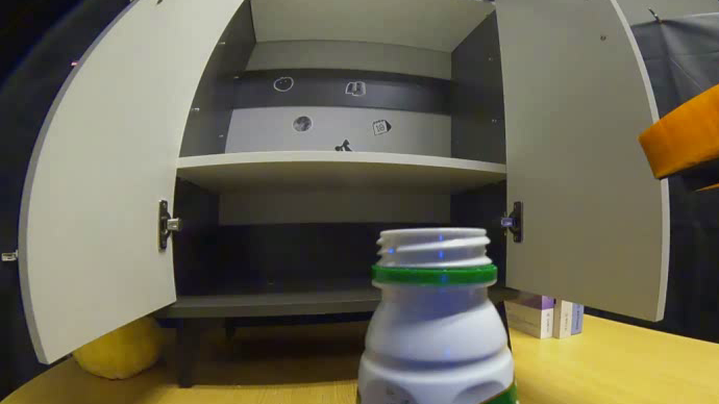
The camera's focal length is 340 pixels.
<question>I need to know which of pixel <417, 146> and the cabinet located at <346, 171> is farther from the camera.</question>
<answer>pixel <417, 146></answer>
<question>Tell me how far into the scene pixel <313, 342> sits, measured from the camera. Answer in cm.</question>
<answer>59.4</answer>
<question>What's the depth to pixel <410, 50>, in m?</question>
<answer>0.774</answer>
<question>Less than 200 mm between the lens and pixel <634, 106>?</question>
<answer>no</answer>
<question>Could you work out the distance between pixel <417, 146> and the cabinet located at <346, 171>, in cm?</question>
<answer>30.5</answer>
